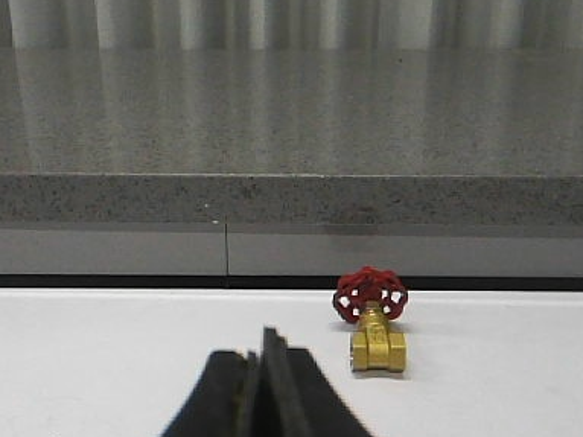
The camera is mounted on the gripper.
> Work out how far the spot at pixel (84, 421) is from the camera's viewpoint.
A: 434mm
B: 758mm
A
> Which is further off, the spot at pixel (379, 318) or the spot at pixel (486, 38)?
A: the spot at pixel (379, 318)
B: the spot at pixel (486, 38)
B
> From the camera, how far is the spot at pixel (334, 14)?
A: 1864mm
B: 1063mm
B
